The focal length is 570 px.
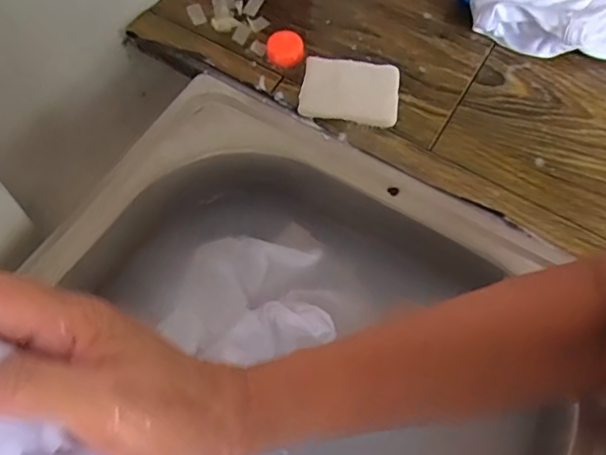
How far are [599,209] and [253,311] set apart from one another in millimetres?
281

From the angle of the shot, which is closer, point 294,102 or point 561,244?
point 561,244

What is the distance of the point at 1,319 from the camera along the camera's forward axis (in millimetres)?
201

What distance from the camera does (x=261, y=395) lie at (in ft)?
0.759

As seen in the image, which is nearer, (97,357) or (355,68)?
(97,357)

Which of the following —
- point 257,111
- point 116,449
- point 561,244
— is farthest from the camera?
point 257,111

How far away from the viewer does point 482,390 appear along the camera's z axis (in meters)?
0.287

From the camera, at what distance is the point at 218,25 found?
0.513 m

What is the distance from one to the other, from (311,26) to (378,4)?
6.9cm

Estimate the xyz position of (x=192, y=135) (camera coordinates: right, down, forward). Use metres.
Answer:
(-0.089, -0.074, 0.459)

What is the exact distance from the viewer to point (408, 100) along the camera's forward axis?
1.583 ft

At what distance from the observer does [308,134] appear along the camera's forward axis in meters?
0.460

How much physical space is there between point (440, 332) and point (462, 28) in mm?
349

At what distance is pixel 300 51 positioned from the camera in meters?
0.493

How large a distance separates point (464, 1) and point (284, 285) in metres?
0.301

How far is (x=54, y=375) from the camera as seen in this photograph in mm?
196

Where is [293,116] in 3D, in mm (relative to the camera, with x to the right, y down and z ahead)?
(-8, -91, 470)

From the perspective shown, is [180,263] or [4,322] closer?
[4,322]

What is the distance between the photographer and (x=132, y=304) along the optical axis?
1.551 ft

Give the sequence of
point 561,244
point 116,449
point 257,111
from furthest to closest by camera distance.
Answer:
point 257,111 → point 561,244 → point 116,449

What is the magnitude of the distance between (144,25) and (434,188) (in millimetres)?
287

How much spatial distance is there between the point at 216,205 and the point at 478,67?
0.257 m

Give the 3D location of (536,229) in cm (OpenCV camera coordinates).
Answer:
(17.5, 0.1, 43.1)
